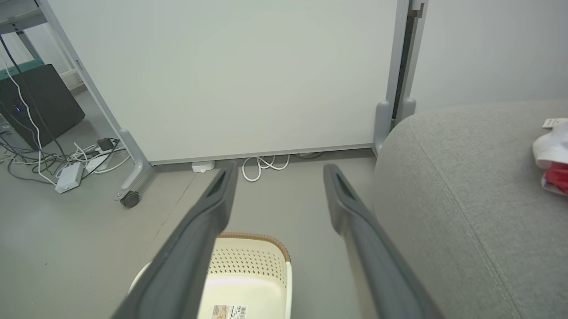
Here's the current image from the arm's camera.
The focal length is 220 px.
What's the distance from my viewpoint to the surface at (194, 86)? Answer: 69.8 cm.
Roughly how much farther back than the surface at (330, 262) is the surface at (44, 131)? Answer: 90.8 cm.
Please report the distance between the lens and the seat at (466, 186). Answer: 25.4 cm.
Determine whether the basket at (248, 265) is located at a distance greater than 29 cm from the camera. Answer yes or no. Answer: Yes.
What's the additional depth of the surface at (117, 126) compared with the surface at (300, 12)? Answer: 26.3 cm.
